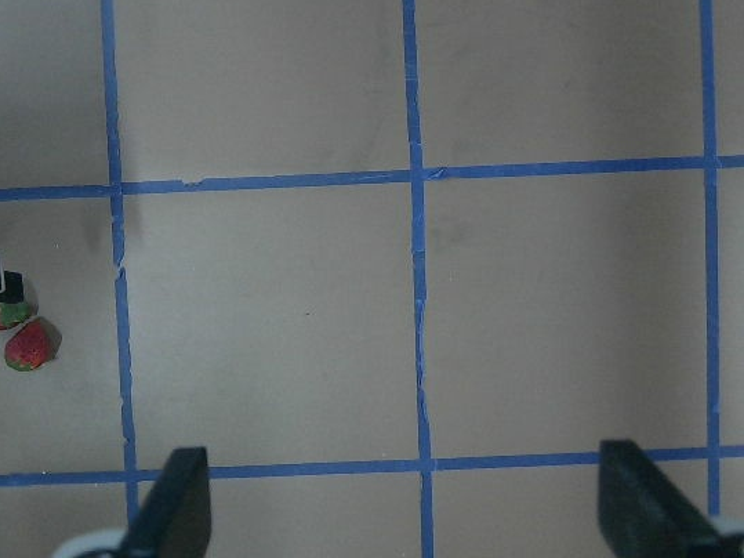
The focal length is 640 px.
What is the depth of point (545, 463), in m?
0.529
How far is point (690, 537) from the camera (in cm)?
11.0
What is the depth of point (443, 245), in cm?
52.1
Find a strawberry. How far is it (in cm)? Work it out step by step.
Location: (28, 350)
Endpoints: (18, 333), (38, 366)
Span in pixels = sqrt((38 - 18)^2 + (366 - 333)^2) = 39 px
True span: about 3.0 cm
Depth = focal length * true span / span in pixels = 640 * 3.0 / 39 = 49.2 cm
